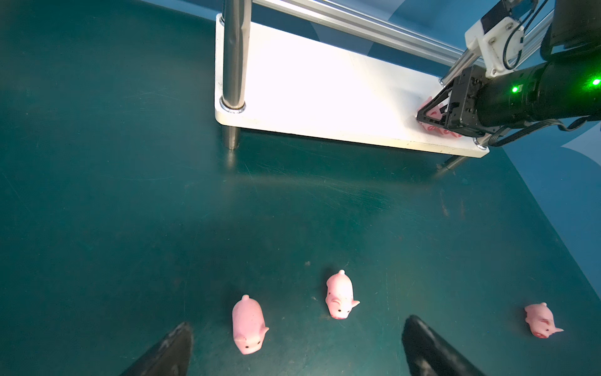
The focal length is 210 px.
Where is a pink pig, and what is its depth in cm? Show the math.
Pixel: (251, 329)
Endpoints: (233, 329), (263, 318)
Size in the image = √((263 − 233)² + (329 − 318)²) = 32 px
Actual size ≈ 2.9 cm
Depth = focal length × actual size ÷ size in the image = 210 × 2.9 ÷ 32 = 19.0 cm
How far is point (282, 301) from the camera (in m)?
0.240
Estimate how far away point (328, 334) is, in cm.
24.1
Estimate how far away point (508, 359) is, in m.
0.305
